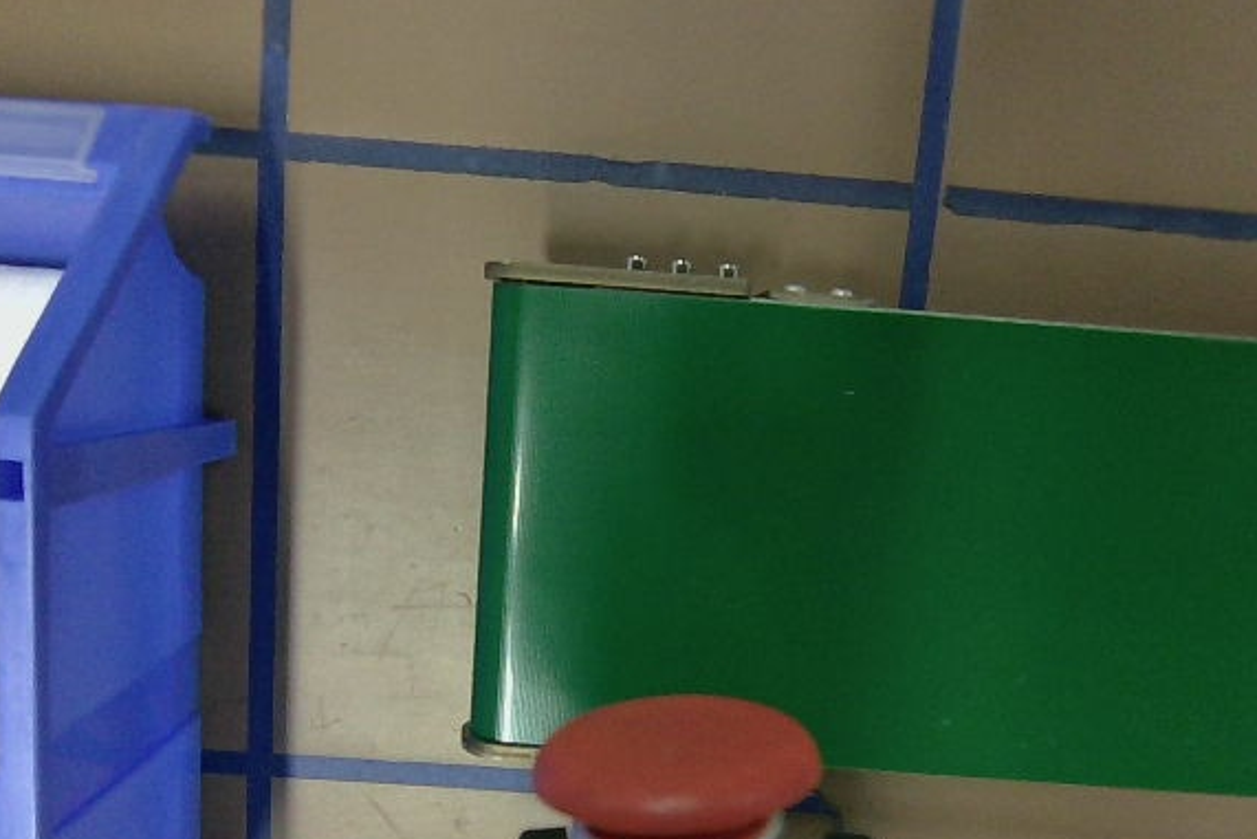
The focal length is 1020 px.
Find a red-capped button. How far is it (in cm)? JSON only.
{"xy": [665, 774], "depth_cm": 14.4}
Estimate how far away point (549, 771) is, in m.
0.150
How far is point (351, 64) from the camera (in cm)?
36.6
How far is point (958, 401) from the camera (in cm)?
32.1
